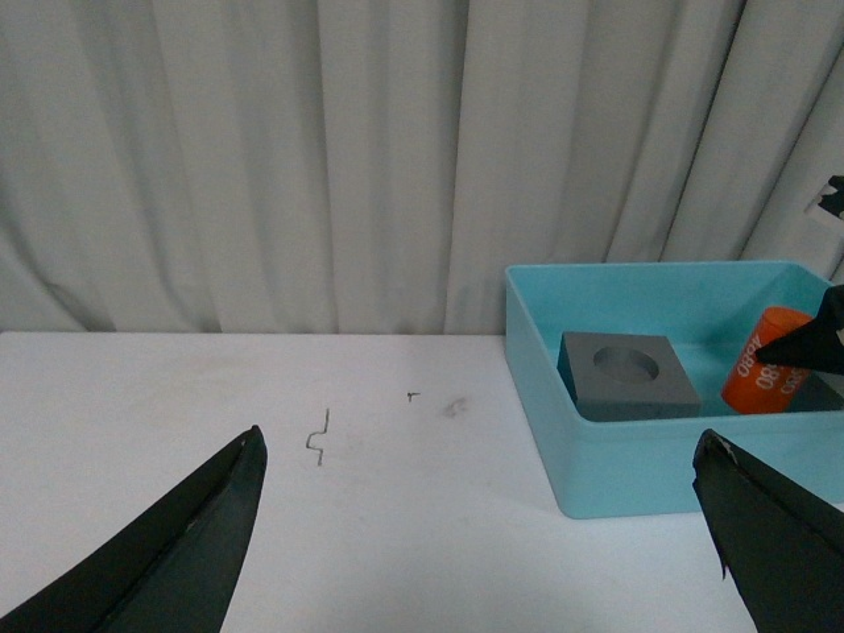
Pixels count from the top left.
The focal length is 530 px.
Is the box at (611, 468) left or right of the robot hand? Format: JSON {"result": "right"}
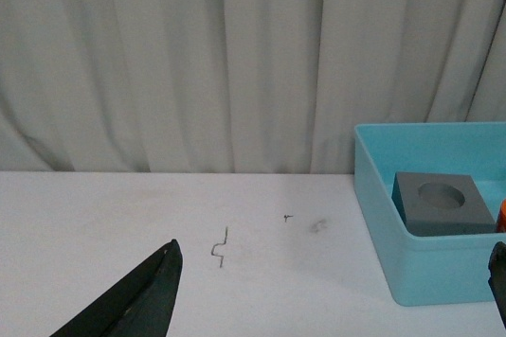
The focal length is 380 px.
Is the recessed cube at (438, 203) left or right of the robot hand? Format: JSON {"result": "right"}
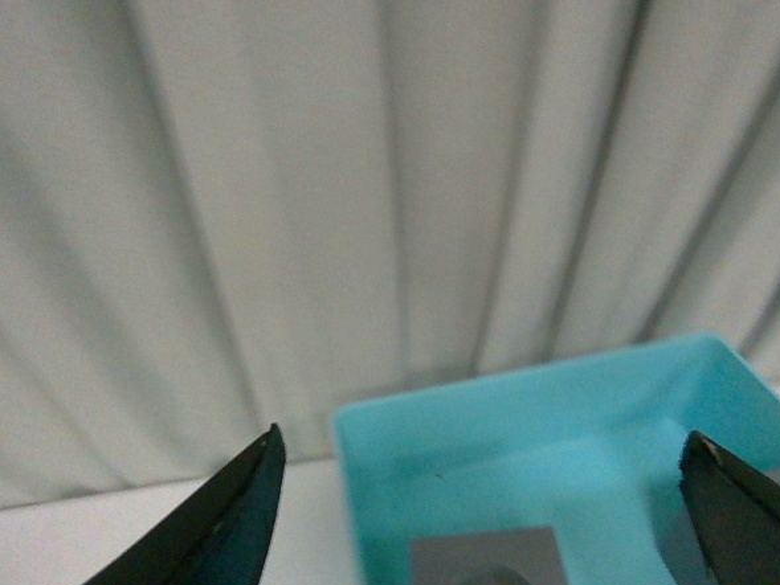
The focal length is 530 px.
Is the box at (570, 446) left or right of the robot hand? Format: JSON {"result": "right"}
